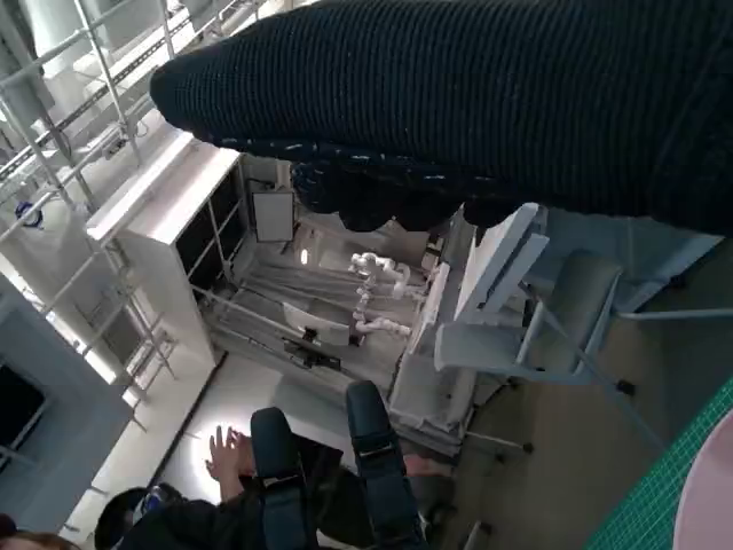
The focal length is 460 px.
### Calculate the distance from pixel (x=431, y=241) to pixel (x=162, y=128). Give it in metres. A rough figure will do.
2.34 m

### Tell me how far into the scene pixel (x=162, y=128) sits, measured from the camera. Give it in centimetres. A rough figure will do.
318 cm

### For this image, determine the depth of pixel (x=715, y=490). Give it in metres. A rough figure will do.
0.29 m

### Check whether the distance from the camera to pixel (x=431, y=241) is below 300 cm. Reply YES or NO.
NO

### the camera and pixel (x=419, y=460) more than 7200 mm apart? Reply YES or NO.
NO

